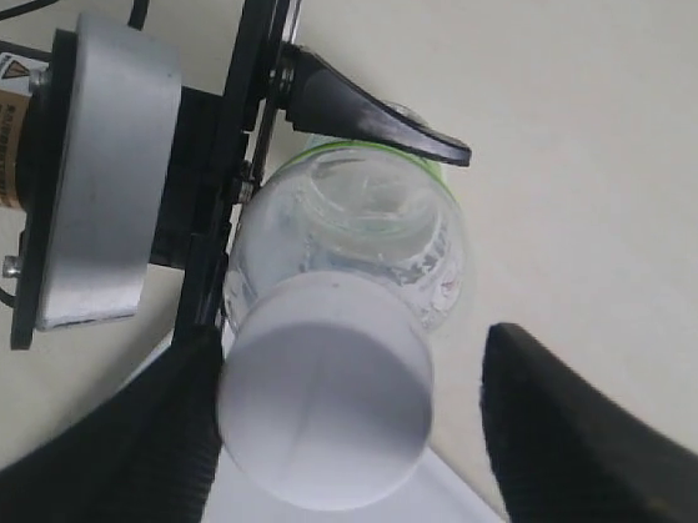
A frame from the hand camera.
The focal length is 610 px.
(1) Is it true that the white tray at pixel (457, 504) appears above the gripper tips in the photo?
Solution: no
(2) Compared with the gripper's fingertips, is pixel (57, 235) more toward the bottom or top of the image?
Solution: top
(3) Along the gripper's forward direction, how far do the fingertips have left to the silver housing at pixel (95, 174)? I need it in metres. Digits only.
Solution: 0.021
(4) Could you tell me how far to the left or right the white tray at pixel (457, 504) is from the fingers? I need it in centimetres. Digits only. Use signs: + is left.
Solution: -5.2
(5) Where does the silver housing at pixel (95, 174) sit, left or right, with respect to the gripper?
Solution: left
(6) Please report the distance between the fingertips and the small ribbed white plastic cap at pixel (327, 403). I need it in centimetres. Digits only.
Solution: 2.8
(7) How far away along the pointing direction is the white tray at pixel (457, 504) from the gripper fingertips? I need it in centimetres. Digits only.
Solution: 12.8
